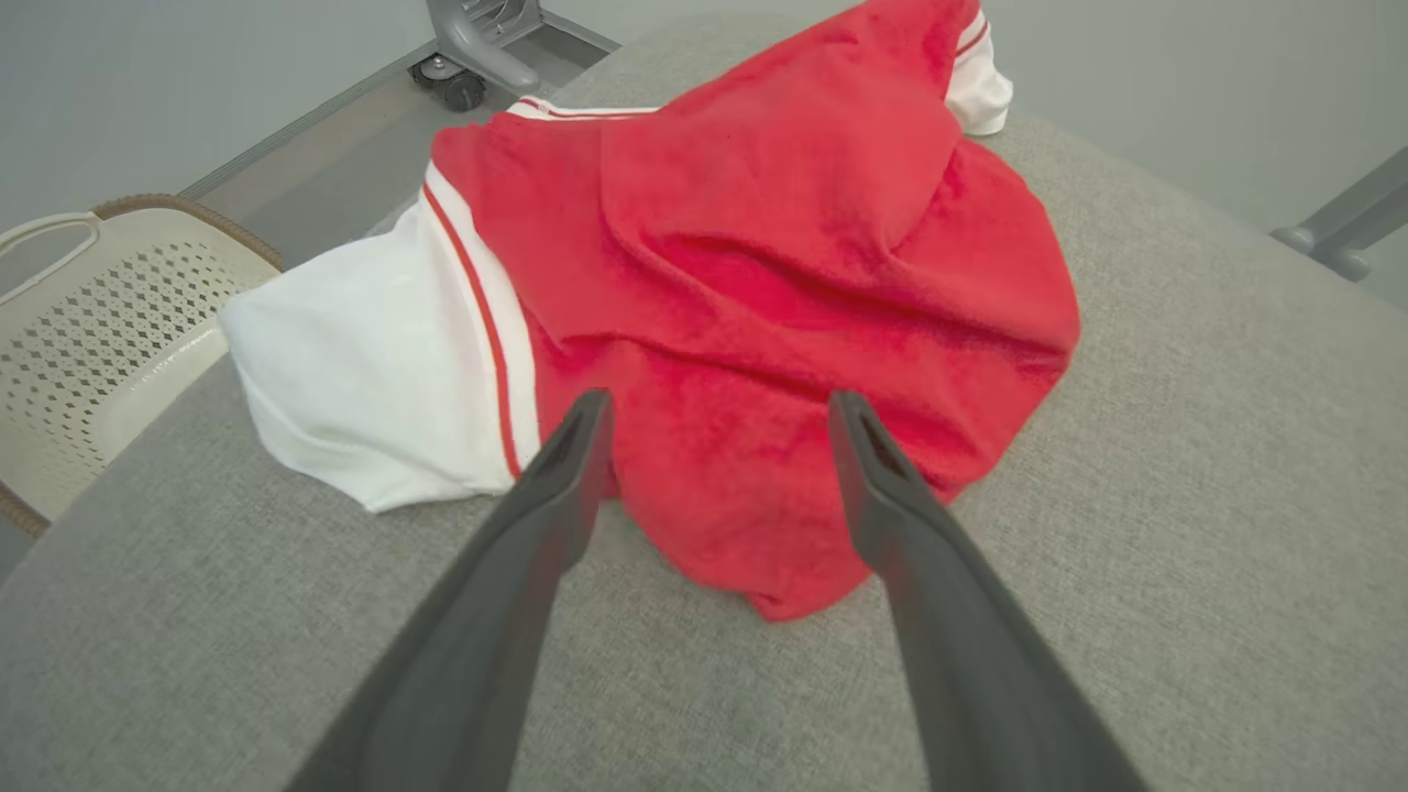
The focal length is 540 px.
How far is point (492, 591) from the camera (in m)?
0.07
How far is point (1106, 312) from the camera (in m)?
0.21
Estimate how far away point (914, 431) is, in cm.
15.3
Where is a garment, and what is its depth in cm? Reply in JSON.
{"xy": [771, 253], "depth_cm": 15.4}
